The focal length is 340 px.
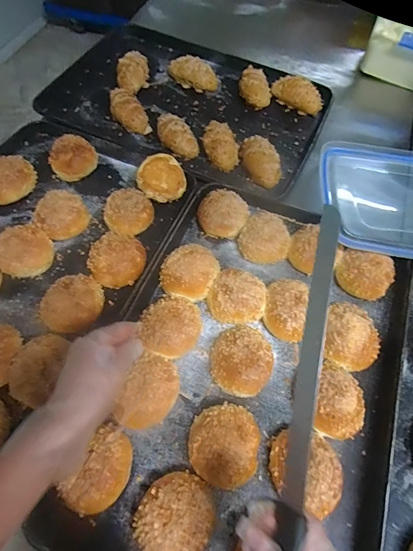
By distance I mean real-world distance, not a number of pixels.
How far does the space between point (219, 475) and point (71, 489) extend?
0.569 feet

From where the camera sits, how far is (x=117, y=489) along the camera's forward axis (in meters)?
0.413

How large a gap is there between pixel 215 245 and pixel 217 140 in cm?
23.1

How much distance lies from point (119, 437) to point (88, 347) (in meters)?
0.153

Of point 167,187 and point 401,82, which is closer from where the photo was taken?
point 167,187

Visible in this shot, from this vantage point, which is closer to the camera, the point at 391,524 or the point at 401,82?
the point at 391,524

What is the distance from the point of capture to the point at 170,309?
0.507 meters

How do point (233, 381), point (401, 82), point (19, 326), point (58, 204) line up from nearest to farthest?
point (233, 381) < point (19, 326) < point (58, 204) < point (401, 82)

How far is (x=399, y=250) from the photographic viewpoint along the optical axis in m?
0.570

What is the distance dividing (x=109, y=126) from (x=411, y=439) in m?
0.811

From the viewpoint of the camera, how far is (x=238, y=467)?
0.413m

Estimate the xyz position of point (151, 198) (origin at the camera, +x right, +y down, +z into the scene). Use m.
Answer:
(-0.102, -0.143, 0.637)

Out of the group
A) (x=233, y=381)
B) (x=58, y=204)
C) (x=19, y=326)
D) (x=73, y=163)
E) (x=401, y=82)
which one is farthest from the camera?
(x=401, y=82)

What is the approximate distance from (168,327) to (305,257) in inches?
10.15

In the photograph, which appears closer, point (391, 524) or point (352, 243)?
point (391, 524)

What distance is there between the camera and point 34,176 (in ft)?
2.209

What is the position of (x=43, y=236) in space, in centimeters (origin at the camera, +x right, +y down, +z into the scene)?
(-27.4, -6.5, 58.0)

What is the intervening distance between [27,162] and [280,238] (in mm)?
508

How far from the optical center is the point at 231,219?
0.600 metres

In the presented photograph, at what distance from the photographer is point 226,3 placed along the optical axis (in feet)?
3.766

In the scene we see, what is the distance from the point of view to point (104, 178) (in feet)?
2.301

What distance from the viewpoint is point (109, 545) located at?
40.4 cm

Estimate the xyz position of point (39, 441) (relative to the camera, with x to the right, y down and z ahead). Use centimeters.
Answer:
(-14.3, 14.2, 29.4)
